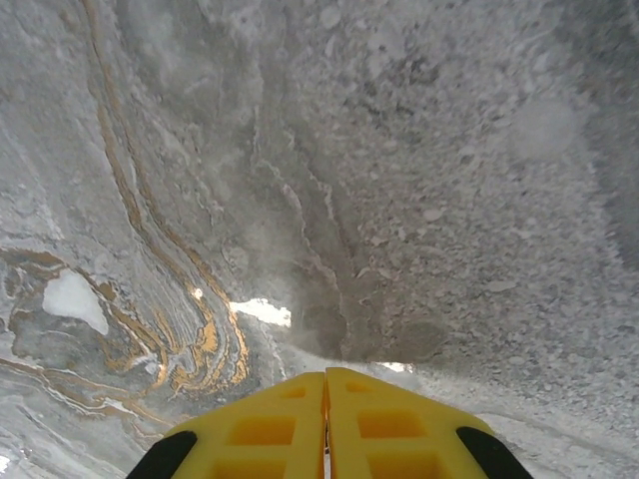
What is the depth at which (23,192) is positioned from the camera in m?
0.103

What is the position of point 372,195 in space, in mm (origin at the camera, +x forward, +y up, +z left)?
(87, 10, -11)

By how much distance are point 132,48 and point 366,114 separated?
54mm

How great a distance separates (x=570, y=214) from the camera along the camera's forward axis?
0.266ft

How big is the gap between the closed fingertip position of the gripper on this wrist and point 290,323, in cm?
1.8

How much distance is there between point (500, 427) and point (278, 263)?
2.83 inches

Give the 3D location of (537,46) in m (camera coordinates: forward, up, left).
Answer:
(0.073, 0.036, -0.041)

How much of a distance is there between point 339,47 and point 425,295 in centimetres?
5.8

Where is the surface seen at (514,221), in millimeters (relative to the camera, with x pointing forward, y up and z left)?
(84, 4, -42)

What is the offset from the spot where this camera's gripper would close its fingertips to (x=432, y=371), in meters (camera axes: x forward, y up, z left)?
(0.005, 0.002, -0.027)

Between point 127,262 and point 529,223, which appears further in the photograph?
point 127,262

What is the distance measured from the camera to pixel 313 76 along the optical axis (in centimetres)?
8.1

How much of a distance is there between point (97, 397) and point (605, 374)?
14.4 cm

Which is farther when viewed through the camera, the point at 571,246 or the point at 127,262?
the point at 127,262

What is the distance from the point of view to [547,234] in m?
0.083

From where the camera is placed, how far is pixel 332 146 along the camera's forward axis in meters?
0.085

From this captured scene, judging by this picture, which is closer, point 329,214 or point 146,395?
point 329,214

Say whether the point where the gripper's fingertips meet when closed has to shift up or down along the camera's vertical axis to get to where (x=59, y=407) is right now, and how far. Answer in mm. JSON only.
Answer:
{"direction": "down", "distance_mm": 21}

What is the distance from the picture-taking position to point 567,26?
0.232 ft

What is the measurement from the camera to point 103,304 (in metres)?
0.111

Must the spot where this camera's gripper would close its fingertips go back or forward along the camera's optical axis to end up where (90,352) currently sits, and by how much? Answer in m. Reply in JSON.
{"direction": "forward", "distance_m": 0.024}

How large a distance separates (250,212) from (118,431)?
92mm

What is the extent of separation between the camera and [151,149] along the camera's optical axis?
3.66 inches

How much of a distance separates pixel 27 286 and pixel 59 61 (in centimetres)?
6.6

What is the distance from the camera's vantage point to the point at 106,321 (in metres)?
0.113
